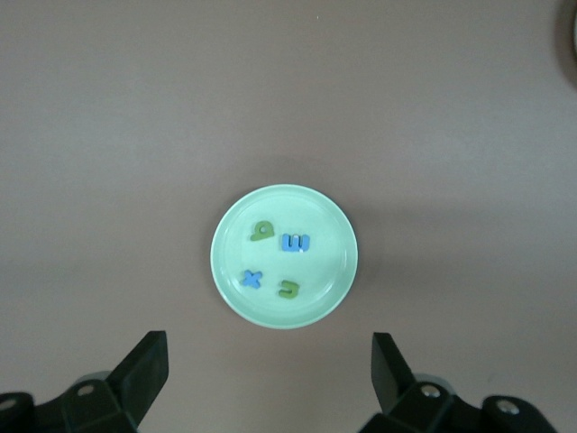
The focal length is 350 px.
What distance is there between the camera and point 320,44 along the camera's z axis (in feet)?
1.536

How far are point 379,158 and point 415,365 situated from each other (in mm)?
323

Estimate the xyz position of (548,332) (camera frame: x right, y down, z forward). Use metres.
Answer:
(0.409, 0.178, 0.550)

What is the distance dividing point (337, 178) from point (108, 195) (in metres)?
0.315

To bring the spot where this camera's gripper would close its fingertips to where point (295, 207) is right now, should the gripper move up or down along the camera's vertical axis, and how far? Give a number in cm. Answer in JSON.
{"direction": "up", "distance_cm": 8.1}

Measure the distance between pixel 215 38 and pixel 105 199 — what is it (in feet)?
0.858

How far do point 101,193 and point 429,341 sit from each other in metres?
0.524

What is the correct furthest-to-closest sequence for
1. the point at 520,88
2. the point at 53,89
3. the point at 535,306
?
the point at 535,306 → the point at 520,88 → the point at 53,89

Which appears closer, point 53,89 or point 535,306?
point 53,89

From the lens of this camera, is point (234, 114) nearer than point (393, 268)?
Yes

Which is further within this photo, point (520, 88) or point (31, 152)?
point (520, 88)

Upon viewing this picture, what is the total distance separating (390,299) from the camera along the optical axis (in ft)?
1.712

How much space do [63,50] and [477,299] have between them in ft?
2.221

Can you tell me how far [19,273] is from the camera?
1.561ft

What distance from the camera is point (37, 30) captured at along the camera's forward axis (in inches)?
17.30

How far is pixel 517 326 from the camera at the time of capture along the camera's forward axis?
1.785 ft

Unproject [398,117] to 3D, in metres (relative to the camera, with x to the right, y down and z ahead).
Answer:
(0.150, -0.144, 0.489)

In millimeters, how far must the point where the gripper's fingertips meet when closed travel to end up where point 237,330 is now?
367

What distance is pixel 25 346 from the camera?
1.605 feet

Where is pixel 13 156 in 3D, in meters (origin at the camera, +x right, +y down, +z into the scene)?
(-0.365, -0.084, 0.456)

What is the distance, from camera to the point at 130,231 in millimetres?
480

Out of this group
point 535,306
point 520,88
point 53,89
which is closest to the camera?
point 53,89

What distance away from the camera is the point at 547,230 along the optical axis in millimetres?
529

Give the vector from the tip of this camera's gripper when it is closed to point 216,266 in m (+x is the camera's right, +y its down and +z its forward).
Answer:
(-0.090, 0.000, 0.308)

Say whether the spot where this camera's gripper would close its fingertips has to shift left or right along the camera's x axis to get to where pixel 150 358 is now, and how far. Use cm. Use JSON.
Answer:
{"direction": "left", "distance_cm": 4.4}

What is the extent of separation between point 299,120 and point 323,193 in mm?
106

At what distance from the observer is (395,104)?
0.486 metres
